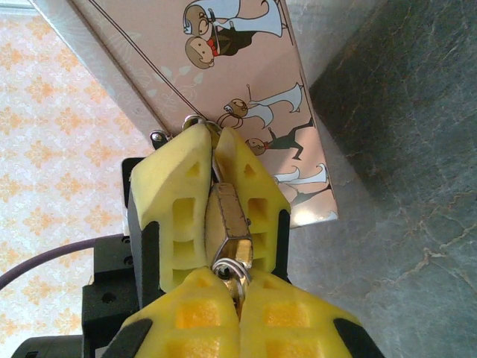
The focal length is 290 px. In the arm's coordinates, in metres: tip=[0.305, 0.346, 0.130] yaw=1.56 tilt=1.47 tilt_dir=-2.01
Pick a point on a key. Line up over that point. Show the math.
Key: pixel (235, 274)
Going straight down, the gripper lands: right of the image
Error right in the image ≈ 0.010 m (as if seen from straight overhead; perspective puts the point's pixel left of the landing spot)
Error up in the image ≈ 0.007 m
Image right, in the arm's axes = (cos(yaw), sin(yaw)) = (cos(1.56), sin(1.56)) = (0.011, 1.000)
Image up, in the arm's axes = (-sin(yaw), cos(yaw)) = (-1.000, 0.011)
Move = error right × image right + error up × image up = 0.010 × (0.011, 1.000) + 0.007 × (-1.000, 0.011) = (-0.007, 0.010) m
New position = tip + move = (0.305, 0.346) + (-0.007, 0.010) = (0.298, 0.356) m
Distance to move = √((-0.007)² + 0.010²) = 0.012 m
Lined up before the move (within 0.02 m)? 0.012 < 0.02, so yes
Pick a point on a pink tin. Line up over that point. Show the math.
Pink tin: pixel (246, 89)
Going straight down, the gripper lands: right of the image
Error right in the image ≈ -0.028 m
Error up in the image ≈ 0.071 m
Image right, in the arm's axes = (cos(yaw), sin(yaw)) = (cos(1.56), sin(1.56)) = (0.011, 1.000)
Image up, in the arm's axes = (-sin(yaw), cos(yaw)) = (-1.000, 0.011)
Move = error right × image right + error up × image up = -0.028 × (0.011, 1.000) + 0.071 × (-1.000, 0.011) = (-0.071, -0.027) m
New position = tip + move = (0.305, 0.346) + (-0.071, -0.027) = (0.234, 0.319) m
Distance to move = √((-0.071)² + (-0.027)²) = 0.076 m
Lined up before the move (within 0.02 m)? 0.076 ≥ 0.02, so no
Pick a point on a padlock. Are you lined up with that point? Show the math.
Padlock: pixel (227, 220)
Going straight down, the gripper lands: right of the image
Error right in the image ≈ 0.006 m (as if seen from straight overhead; perspective puts the point's pixel left of the landing spot)
Error up in the image ≈ 0.022 m
Image right, in the arm's axes = (cos(yaw), sin(yaw)) = (cos(1.56), sin(1.56)) = (0.011, 1.000)
Image up, in the arm's axes = (-sin(yaw), cos(yaw)) = (-1.000, 0.011)
Move = error right × image right + error up × image up = 0.006 × (0.011, 1.000) + 0.022 × (-1.000, 0.011) = (-0.022, 0.006) m
New position = tip + move = (0.305, 0.346) + (-0.022, 0.006) = (0.283, 0.352) m
Distance to move = √((-0.022)² + 0.006²) = 0.023 m
Lined up (within 0.02 m)? 0.023 ≥ 0.02, so no
